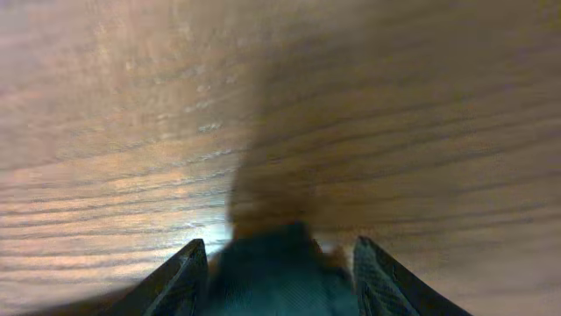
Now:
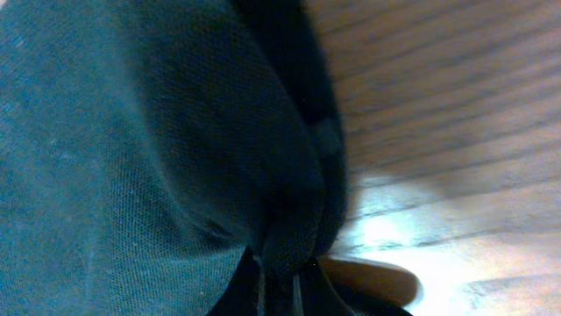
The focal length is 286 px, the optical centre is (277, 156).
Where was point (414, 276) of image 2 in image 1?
out of view
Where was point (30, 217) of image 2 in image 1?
out of view
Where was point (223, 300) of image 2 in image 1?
on the gripper
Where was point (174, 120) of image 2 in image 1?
out of view
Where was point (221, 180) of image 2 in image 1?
out of view
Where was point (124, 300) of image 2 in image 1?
out of view
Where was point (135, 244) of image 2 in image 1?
out of view
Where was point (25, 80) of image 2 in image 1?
out of view
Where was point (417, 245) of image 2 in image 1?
out of view
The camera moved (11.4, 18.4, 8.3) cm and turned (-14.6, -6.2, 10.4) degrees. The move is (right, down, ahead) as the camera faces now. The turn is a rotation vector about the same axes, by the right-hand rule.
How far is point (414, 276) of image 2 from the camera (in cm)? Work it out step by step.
Same point in image 1: out of view, so can't triangulate
Estimated depth ≈ 9.2 cm
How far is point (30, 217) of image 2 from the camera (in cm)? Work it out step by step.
Same point in image 1: out of view, so can't triangulate
Estimated depth ≈ 11.7 cm
